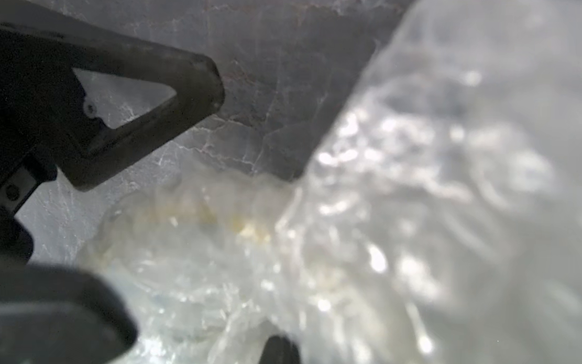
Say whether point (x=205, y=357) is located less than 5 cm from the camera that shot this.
No.
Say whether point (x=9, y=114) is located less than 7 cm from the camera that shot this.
No.
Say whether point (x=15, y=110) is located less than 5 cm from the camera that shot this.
No.
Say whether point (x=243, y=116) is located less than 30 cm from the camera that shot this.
Yes.
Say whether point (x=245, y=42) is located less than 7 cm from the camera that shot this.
No.
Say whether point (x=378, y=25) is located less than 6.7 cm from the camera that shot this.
No.
